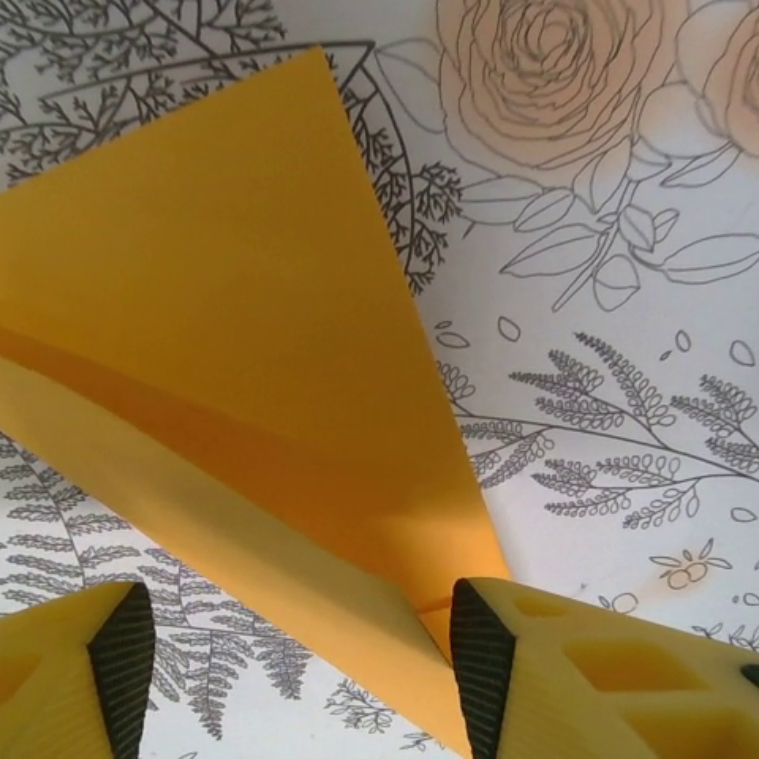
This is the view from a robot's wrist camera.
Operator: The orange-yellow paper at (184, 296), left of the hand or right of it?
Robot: left
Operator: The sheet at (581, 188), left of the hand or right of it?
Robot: right
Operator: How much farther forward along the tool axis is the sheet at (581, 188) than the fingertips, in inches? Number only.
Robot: 1.5
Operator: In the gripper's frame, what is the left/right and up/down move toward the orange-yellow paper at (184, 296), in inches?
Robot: left by 0.7; up by 1.6
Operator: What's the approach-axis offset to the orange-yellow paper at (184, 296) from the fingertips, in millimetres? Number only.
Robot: 26
